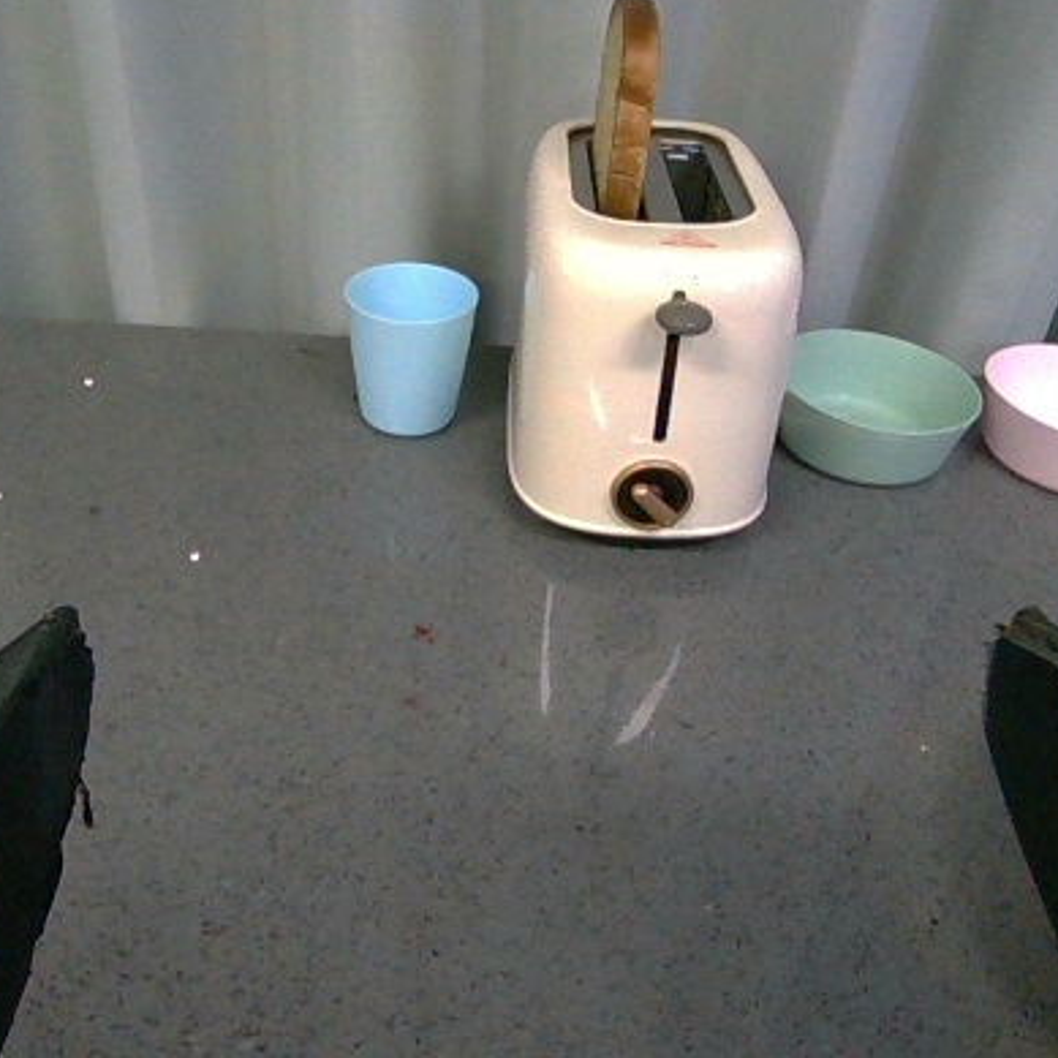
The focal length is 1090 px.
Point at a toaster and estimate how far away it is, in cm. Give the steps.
Position in the image: (659, 316)
Edge pixels: (521, 317), (792, 342)
Span in pixels = √((792 - 521)² + (342 - 317)²) = 272 px
Physical span ≈ 12.6 cm
Distance from the camera = focal length × physical span / span in pixels = 1090 × 12.6 / 272 = 50.5 cm
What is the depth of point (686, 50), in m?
0.66
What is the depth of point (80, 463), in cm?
61.0
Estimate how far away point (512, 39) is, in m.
0.67
